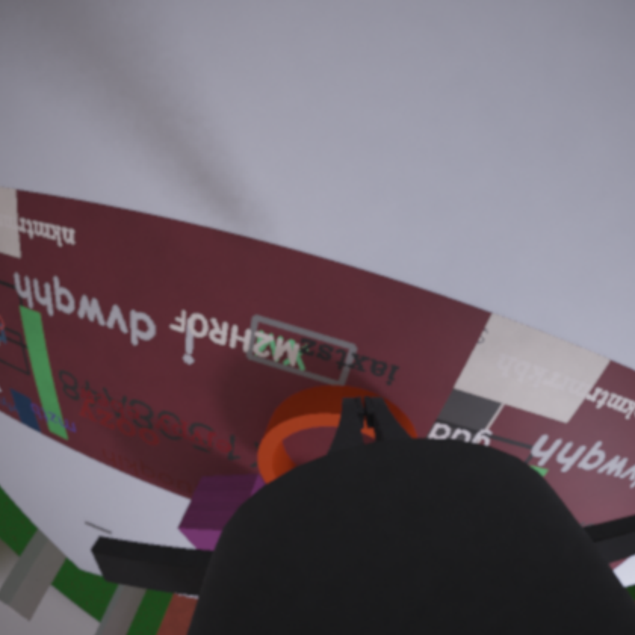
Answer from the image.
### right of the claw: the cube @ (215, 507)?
No

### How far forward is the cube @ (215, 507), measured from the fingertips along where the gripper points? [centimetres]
6.4 cm

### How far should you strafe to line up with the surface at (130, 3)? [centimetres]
Left: 10.6 cm

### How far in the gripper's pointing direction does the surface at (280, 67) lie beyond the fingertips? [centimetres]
1.8 cm

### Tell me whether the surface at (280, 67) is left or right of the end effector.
Left

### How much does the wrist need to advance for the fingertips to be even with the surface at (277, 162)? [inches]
1.2 in

